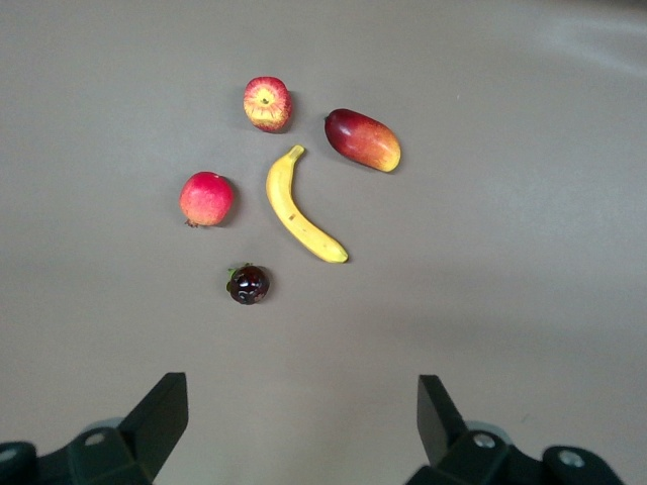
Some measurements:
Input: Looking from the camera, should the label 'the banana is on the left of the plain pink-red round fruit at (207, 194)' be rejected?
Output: yes
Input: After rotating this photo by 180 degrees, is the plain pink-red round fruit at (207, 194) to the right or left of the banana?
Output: right
